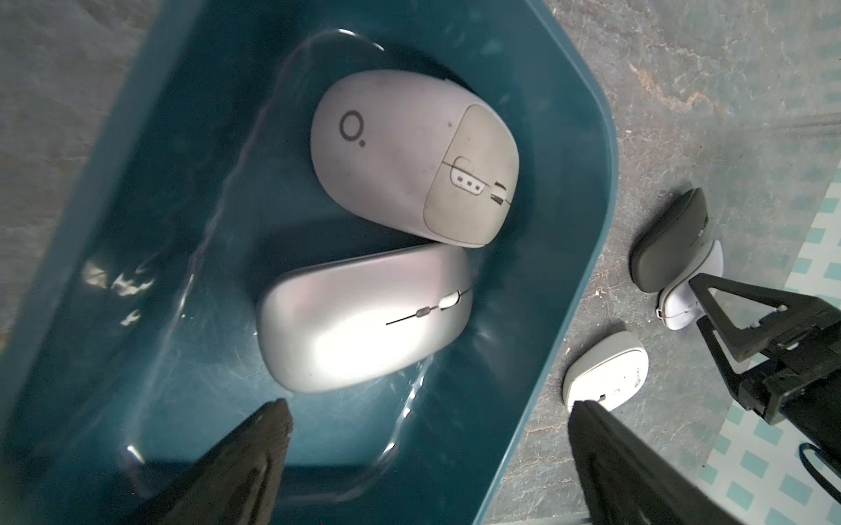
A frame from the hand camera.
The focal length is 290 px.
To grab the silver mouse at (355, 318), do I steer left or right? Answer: left
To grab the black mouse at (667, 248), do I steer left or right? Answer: right
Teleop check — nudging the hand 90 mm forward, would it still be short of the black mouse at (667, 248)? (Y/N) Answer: Y
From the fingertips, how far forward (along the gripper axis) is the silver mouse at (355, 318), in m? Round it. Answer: 0.04 m
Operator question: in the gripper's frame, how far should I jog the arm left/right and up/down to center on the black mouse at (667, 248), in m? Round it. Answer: 0.22 m right / 0.03 m down
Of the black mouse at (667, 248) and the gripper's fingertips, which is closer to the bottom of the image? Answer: the gripper's fingertips
